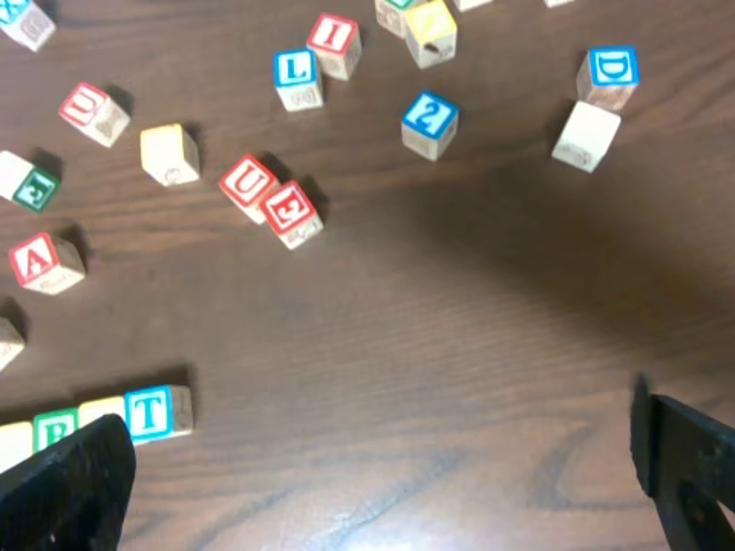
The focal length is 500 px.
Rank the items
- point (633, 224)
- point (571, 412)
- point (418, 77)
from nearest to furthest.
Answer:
point (571, 412) → point (633, 224) → point (418, 77)

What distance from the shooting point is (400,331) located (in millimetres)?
333

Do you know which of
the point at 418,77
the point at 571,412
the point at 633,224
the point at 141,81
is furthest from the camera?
the point at 141,81

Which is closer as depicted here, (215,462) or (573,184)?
(215,462)

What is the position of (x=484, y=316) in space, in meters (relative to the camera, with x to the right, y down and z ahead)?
(0.078, 0.027, 0.330)

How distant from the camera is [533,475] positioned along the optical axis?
30.2 centimetres

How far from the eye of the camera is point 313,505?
1.022ft

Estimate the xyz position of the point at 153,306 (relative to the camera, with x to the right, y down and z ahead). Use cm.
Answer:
(-15.2, 2.2, 35.6)

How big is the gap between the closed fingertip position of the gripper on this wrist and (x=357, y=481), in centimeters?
23.7

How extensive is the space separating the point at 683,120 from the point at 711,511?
0.35 m

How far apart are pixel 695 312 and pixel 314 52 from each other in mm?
316

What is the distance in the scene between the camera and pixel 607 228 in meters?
0.34

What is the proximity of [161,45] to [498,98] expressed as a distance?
0.919 feet

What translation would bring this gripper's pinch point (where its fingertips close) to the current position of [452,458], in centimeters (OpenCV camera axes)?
(5.2, 8.0, 21.5)

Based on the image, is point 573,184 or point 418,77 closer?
point 573,184

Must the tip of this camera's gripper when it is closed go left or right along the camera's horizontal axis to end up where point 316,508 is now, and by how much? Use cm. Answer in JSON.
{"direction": "left", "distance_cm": 3.3}

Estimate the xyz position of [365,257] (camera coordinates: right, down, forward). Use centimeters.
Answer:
(-0.1, -1.2, 34.8)

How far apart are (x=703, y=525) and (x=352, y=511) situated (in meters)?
0.26

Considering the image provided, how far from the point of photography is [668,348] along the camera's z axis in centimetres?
31.2

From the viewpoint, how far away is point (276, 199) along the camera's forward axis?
33.3 cm

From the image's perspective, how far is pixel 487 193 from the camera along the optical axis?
0.35 metres

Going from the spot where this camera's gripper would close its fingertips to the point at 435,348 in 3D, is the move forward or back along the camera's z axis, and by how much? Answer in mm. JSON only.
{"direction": "forward", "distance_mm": 233}

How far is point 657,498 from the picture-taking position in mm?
88

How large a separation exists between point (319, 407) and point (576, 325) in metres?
0.18

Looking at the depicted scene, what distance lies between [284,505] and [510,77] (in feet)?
1.12

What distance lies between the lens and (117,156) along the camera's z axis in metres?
0.39
